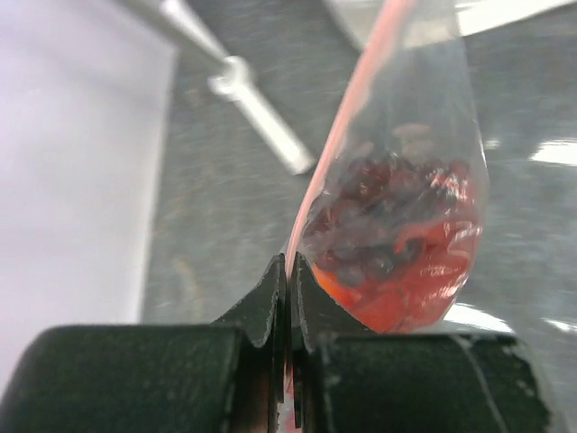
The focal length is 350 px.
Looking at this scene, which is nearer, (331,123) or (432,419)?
(432,419)

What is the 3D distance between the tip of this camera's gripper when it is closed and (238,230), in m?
0.389

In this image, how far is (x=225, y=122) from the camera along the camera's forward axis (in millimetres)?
543

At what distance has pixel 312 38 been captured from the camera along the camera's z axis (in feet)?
1.608

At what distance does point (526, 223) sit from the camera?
1.270 feet

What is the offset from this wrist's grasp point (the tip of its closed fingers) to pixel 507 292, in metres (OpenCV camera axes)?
(0.241, 0.065, 0.244)

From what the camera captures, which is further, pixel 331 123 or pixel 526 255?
pixel 331 123

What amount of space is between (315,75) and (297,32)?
7.3cm

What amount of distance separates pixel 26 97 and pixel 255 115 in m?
0.275

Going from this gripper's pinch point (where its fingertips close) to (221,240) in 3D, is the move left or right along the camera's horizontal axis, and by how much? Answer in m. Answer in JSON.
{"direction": "left", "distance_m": 0.109}

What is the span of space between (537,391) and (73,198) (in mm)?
558

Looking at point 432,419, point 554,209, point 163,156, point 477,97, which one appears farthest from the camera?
point 163,156

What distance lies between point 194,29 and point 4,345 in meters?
0.507

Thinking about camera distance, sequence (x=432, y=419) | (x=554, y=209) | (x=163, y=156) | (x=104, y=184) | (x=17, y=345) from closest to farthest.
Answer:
(x=432, y=419) < (x=554, y=209) < (x=17, y=345) < (x=104, y=184) < (x=163, y=156)

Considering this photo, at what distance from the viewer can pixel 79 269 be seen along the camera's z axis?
0.507m

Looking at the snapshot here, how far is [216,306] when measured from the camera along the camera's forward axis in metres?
0.542

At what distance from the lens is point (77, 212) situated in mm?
489

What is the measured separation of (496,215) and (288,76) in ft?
1.071

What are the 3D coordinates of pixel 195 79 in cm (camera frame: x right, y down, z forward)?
(-15.9, -22.2, 56.7)

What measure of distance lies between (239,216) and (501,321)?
0.363 metres

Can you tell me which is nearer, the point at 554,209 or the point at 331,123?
the point at 554,209

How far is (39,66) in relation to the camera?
1.370ft

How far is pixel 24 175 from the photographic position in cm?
42.3

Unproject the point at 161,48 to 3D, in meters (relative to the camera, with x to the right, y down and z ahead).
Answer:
(-0.216, -0.278, 0.574)

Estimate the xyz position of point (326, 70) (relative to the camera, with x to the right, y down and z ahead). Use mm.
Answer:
(45, -201, 481)

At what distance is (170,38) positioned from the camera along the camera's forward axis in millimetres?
398

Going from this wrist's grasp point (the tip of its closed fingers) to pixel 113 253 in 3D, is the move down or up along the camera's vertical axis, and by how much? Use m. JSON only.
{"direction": "down", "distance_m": 0.038}
